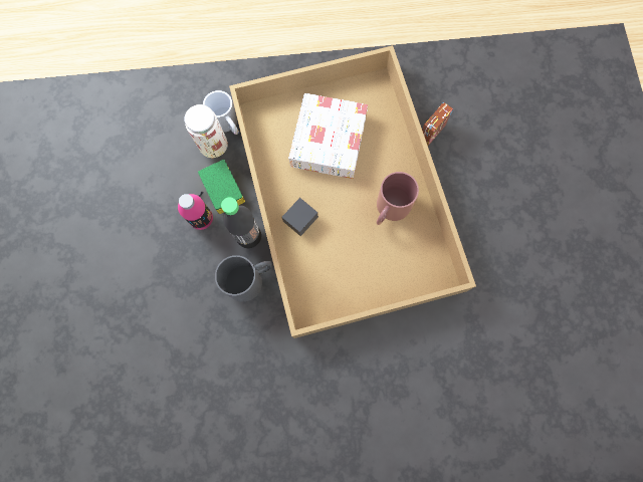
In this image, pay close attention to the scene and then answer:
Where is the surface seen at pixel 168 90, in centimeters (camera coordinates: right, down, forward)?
(-38.6, -37.8, 126.6)

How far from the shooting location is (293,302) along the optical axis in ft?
3.698

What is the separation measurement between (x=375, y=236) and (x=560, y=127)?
0.531 m

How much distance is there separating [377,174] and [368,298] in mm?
299

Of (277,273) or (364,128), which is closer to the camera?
(277,273)

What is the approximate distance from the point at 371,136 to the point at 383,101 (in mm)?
97

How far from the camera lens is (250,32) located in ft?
6.721

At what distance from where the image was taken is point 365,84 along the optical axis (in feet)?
4.120

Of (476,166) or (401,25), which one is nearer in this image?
(476,166)

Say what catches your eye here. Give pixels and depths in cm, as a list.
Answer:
- box [436,123]: 113.9 cm
- jar [206,131]: 109.0 cm
- mug [220,107]: 124.6 cm

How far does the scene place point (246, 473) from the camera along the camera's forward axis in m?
1.046

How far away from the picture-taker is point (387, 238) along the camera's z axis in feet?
3.802

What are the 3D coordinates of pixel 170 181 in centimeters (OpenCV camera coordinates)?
(-36.3, -14.3, 120.6)

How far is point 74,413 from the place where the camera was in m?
1.081

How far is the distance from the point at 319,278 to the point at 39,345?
641 mm

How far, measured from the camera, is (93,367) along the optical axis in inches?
43.47

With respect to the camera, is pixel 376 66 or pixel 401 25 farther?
pixel 401 25

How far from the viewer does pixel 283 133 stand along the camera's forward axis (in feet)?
4.029
